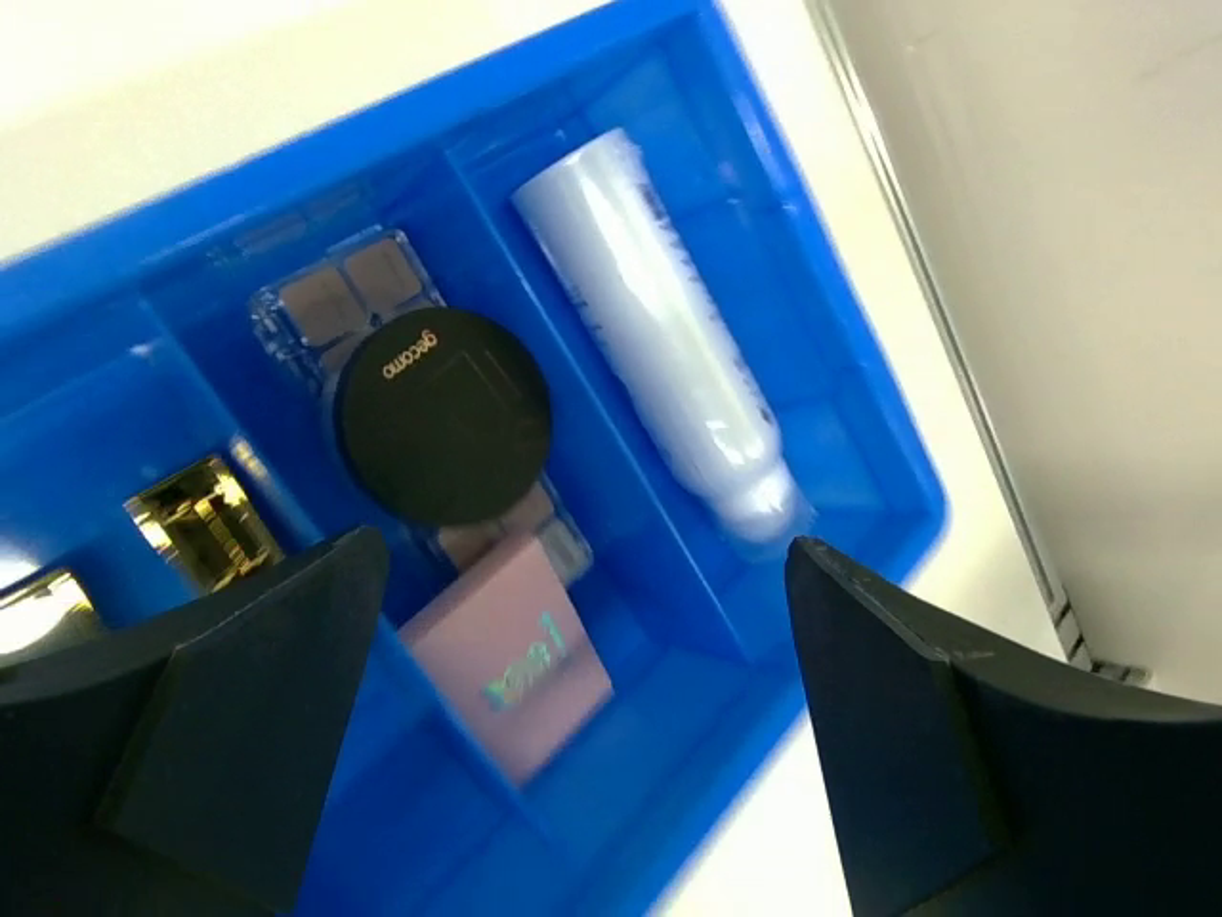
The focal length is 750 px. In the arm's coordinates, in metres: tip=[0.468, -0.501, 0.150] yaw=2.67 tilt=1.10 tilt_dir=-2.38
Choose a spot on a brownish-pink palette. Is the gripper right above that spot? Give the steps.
Brownish-pink palette: at (325, 306)
Going straight down, the gripper lands at: (419, 550)
Gap right in the image ~ -0.033 m
Gap up in the image ~ 0.069 m
Image right, in the arm's axes = (cos(yaw), sin(yaw)) = (cos(2.67), sin(2.67)) = (-0.891, 0.454)
Image up, in the arm's axes = (-sin(yaw), cos(yaw)) = (-0.454, -0.891)
Move = gap right * image right + gap up * image up = -0.033 * (-0.891, 0.454) + 0.069 * (-0.454, -0.891) = (-0.002, -0.076) m
Goal = tip + move = (0.468, -0.501) + (-0.002, -0.076) = (0.466, -0.577) m
Length of the move = sqrt((-0.002)**2 + (-0.076)**2) = 0.076 m
Lined up (within 0.02 m)? 0.076 >= 0.02, so no
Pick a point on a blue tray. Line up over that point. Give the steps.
Blue tray: at (860, 411)
Going straight down, the gripper lands at: (419, 550)
Gap right in the image ~ 0.134 m
Gap up in the image ~ 0.048 m
Image right, in the arm's axes = (cos(yaw), sin(yaw)) = (cos(2.67), sin(2.67)) = (-0.891, 0.454)
Image up, in the arm's axes = (-sin(yaw), cos(yaw)) = (-0.454, -0.891)
Move = gap right * image right + gap up * image up = 0.134 * (-0.891, 0.454) + 0.048 * (-0.454, -0.891) = (-0.141, 0.018) m
Goal = tip + move = (0.468, -0.501) + (-0.141, 0.018) = (0.327, -0.483) m
Length of the move = sqrt((-0.141)**2 + 0.018**2) = 0.142 m
Lined up to begin with (within 0.02 m)? 0.142 >= 0.02, so no
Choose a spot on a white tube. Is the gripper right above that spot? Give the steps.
White tube: at (659, 354)
Going straight down, the gripper lands at: (419, 550)
Gap right in the image ~ 0.071 m
Gap up in the image ~ 0.065 m
Image right, in the arm's axes = (cos(yaw), sin(yaw)) = (cos(2.67), sin(2.67)) = (-0.891, 0.454)
Image up, in the arm's axes = (-sin(yaw), cos(yaw)) = (-0.454, -0.891)
Move = gap right * image right + gap up * image up = 0.071 * (-0.891, 0.454) + 0.065 * (-0.454, -0.891) = (-0.093, -0.026) m
Goal = tip + move = (0.468, -0.501) + (-0.093, -0.026) = (0.375, -0.527) m
Length of the move = sqrt((-0.093)**2 + (-0.026)**2) = 0.097 m
Lined up (within 0.02 m)? 0.097 >= 0.02, so no
